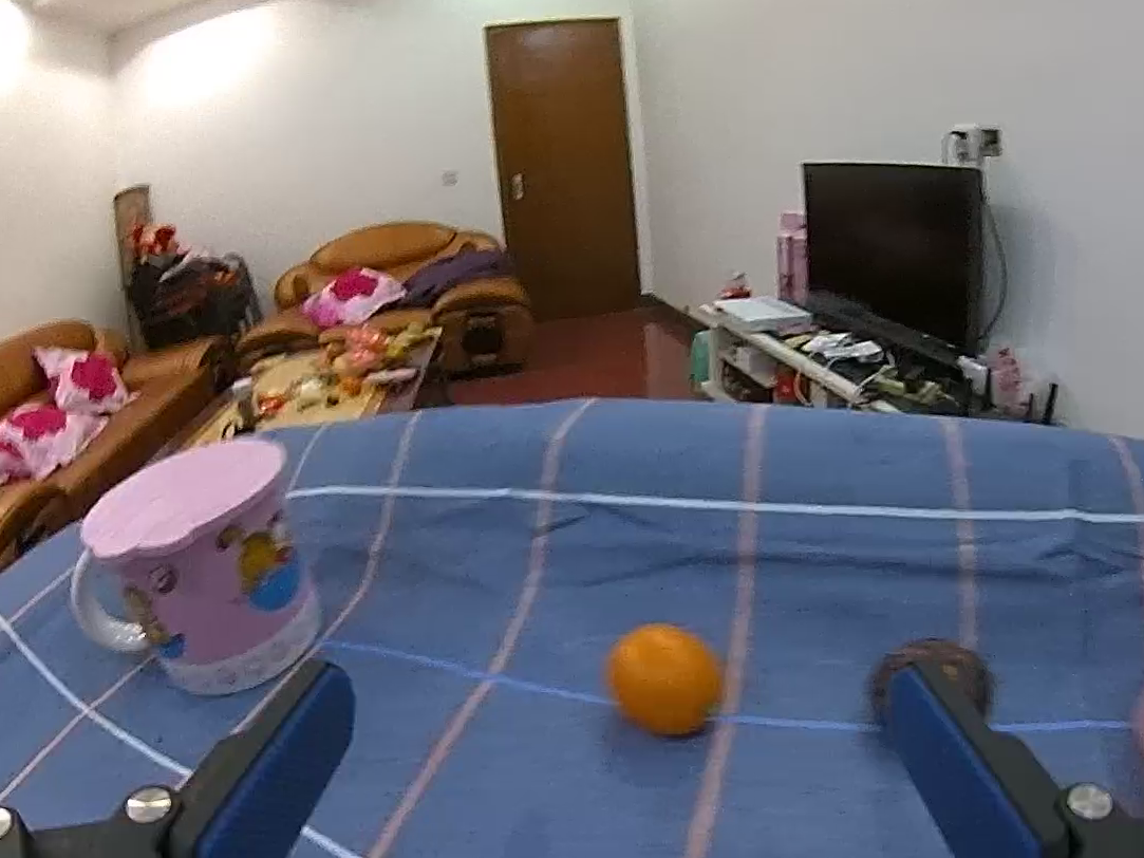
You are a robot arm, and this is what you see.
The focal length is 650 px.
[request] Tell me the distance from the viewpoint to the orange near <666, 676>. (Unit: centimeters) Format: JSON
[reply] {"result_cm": 20.2}
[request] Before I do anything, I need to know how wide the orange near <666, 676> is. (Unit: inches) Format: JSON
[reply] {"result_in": 1.5}
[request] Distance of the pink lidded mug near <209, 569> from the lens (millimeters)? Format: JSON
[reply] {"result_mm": 210}
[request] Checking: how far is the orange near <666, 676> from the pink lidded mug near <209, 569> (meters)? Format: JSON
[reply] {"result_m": 0.173}
